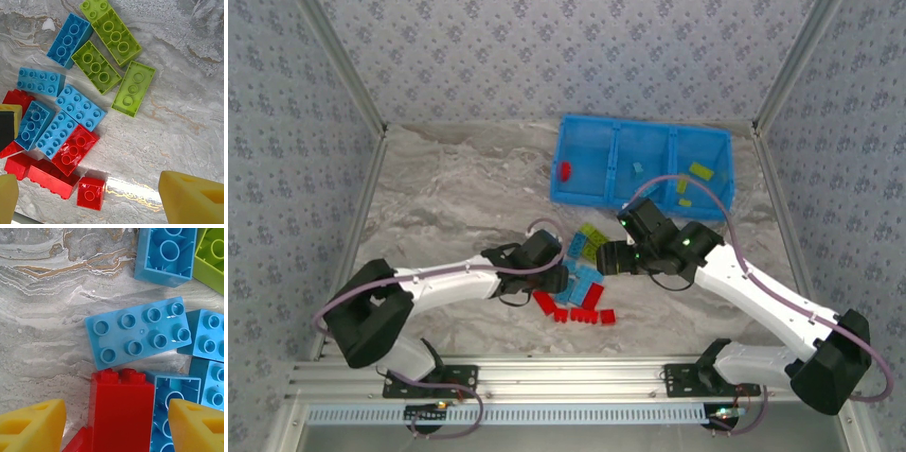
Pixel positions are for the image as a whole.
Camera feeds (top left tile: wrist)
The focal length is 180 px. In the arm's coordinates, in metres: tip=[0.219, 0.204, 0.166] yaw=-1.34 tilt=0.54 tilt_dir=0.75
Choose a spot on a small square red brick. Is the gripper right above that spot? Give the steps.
Small square red brick: at (90, 193)
Going straight down, the gripper lands at: (120, 141)
Error right in the image ≈ -0.037 m
Error up in the image ≈ -0.064 m
Image right, in the arm's axes = (cos(yaw), sin(yaw)) = (cos(-1.34), sin(-1.34)) = (0.229, -0.973)
Image up, in the arm's axes = (-sin(yaw), cos(yaw)) = (0.973, 0.229)
Move = error right × image right + error up × image up = -0.037 × (0.229, -0.973) + (-0.064) × (0.973, 0.229) = (-0.071, 0.021) m
Target = tip + move = (0.219, 0.204) + (-0.071, 0.021) = (0.148, 0.225) m
Distance to move = √((-0.071)² + 0.021²) = 0.074 m
Lined up (within 0.02 m)? 0.074 ≥ 0.02, so no
